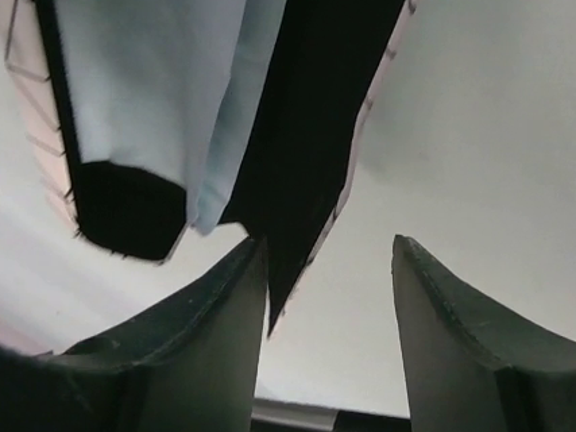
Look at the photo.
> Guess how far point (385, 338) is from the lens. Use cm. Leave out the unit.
25.6
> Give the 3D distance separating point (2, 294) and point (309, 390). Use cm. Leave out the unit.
28.0
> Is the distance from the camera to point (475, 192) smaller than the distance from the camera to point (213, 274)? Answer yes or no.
No
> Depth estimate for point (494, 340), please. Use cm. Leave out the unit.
7.6
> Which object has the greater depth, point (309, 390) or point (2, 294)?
point (2, 294)
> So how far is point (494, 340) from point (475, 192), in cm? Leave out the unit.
8.8
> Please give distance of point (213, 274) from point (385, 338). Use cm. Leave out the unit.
16.1
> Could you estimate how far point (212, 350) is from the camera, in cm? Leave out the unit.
8.3
